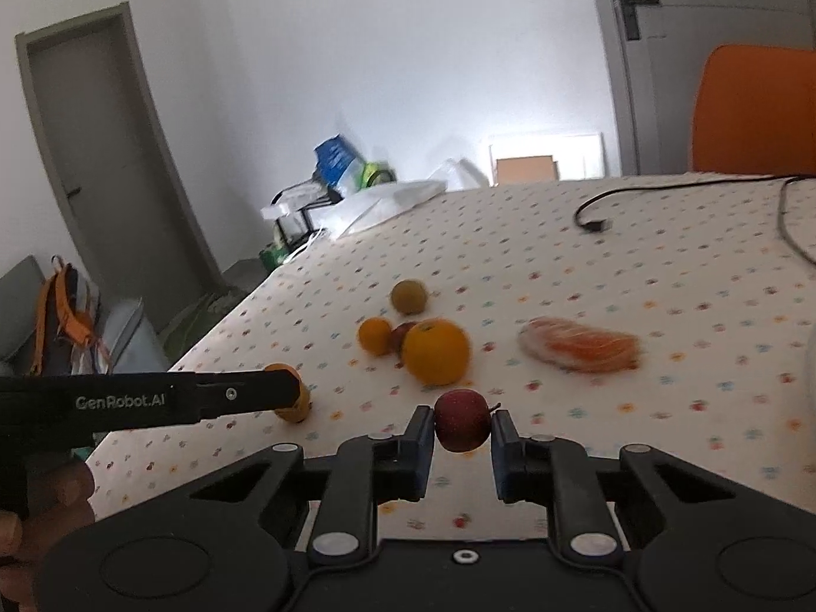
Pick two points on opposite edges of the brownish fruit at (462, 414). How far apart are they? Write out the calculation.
Real span ≈ 1.9 cm
Edge pixels: (461, 388), (464, 451)
Span in the image = sqrt((464 - 461)^2 + (451 - 388)^2) = 63 px
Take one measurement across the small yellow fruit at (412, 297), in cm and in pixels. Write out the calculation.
Real span ≈ 2.8 cm
Edge pixels: (390, 297), (427, 297)
Span in the image = 427 - 390 = 37 px
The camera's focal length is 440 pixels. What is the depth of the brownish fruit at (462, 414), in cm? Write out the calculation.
Distance from the camera = focal length * real span / span in the image = 440 * 1.9 / 63 = 13.3 cm
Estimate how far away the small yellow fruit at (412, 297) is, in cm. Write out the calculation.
Distance from the camera = focal length * real span / span in the image = 440 * 2.8 / 37 = 33.3 cm
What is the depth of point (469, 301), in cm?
32.9
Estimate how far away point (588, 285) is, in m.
0.31
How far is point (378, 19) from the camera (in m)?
1.53
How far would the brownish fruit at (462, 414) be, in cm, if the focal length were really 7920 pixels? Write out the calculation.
Distance from the camera = focal length * real span / span in the image = 7920 * 1.9 / 63 = 238.9 cm
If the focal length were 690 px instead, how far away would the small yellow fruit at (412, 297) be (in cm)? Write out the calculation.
Distance from the camera = focal length * real span / span in the image = 690 * 2.8 / 37 = 52.2 cm
